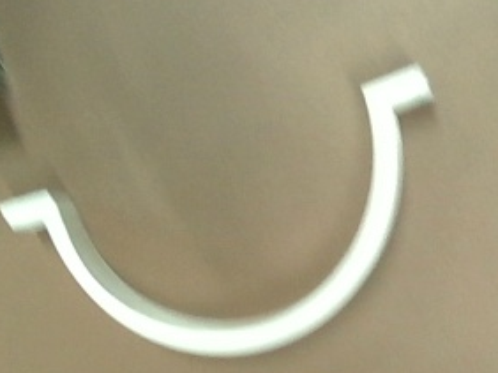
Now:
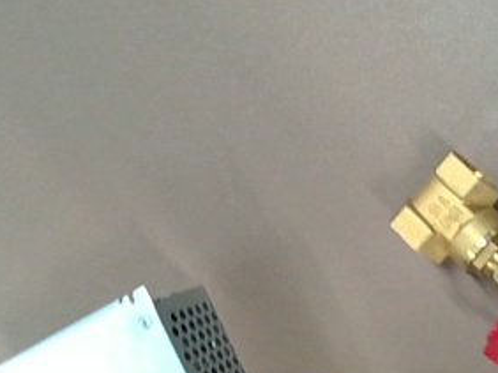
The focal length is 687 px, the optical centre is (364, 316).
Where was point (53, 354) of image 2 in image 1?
out of view
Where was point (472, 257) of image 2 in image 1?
out of view
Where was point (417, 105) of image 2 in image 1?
out of view
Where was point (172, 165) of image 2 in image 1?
out of view
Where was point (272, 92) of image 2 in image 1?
out of view
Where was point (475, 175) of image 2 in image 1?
out of view
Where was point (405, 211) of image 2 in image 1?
out of view
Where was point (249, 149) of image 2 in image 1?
out of view
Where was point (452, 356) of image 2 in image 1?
out of view
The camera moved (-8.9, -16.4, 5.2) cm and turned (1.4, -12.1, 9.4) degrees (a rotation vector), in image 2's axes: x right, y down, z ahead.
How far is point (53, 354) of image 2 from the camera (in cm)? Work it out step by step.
Match in image 1: out of view, so can't triangulate
Depth by eye ~ 27.8 cm
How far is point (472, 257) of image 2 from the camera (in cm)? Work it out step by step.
Match in image 1: out of view, so can't triangulate
Depth by eye ~ 23.4 cm
